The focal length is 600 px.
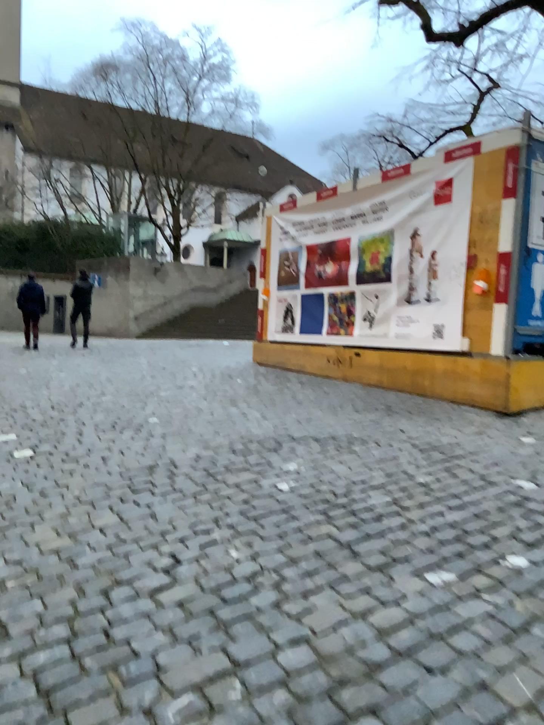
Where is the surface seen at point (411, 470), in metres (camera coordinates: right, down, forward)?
(0.93, 0.77, 3.97)

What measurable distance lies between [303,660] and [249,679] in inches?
8.0

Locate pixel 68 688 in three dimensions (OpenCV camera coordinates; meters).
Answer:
(-0.63, 1.04, 1.87)

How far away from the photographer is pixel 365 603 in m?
2.36

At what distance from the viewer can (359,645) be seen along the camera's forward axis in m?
2.09

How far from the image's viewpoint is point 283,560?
8.91 ft

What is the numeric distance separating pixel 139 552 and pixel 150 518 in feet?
1.29

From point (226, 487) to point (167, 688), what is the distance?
1.81 meters

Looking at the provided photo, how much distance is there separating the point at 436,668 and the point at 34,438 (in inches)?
140

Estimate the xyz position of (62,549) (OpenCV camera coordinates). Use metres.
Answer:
(-0.98, 0.92, 2.81)

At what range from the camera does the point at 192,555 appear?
276cm

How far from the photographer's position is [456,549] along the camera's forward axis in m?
2.83

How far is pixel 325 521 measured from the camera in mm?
3158

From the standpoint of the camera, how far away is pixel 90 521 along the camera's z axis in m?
3.13

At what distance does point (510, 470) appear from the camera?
3955 mm

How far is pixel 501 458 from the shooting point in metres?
4.20
